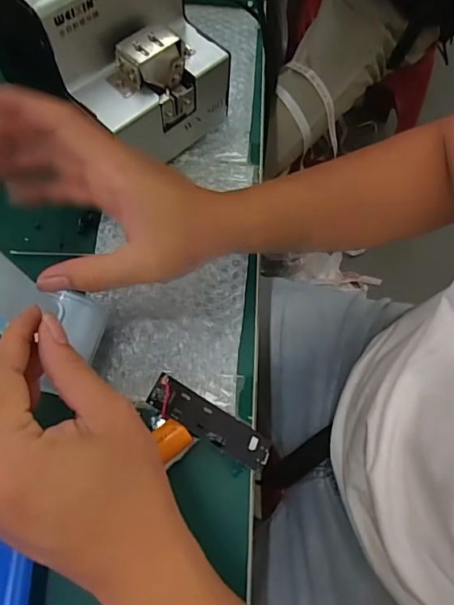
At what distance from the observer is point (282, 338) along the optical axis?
52.4 cm

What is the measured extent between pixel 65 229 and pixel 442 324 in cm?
29.9

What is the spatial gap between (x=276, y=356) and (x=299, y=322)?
47 mm

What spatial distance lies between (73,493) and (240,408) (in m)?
0.15

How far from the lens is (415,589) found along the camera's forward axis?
0.34 m

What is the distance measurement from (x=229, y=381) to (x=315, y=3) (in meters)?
0.92

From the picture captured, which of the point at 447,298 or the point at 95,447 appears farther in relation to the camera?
the point at 447,298

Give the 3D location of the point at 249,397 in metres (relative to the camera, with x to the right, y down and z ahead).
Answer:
(0.016, 0.067, 0.341)

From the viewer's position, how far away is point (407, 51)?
79.7cm

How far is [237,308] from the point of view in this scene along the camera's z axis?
0.36 meters

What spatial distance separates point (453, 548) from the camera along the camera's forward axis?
11.44 inches

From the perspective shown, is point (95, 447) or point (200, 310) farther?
point (200, 310)

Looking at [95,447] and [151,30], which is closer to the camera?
[95,447]

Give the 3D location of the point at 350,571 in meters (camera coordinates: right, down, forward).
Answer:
(0.106, 0.228, 0.421)

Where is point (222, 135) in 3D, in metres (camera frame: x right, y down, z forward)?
(-0.005, -0.158, 0.422)

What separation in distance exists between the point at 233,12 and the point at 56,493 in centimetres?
50.3

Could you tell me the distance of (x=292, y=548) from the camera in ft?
1.51

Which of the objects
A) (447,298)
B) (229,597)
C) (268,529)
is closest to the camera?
(229,597)

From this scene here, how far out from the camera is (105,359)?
0.34 m

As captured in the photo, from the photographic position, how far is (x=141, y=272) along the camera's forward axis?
26.0 cm

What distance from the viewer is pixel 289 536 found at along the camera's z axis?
1.552ft

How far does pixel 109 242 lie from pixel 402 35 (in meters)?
0.71

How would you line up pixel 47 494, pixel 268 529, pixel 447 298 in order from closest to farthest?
pixel 47 494, pixel 447 298, pixel 268 529
